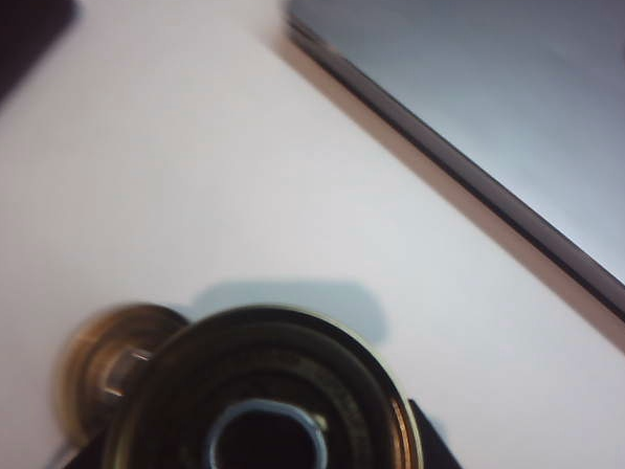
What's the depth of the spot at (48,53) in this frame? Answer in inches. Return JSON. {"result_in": 10.7}
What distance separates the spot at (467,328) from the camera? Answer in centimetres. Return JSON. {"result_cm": 20.8}
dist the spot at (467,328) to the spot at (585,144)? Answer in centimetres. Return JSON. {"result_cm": 9.9}
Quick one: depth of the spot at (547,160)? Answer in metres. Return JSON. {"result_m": 0.212}
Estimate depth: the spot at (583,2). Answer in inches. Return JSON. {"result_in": 9.6}
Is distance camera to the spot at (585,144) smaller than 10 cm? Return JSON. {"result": false}
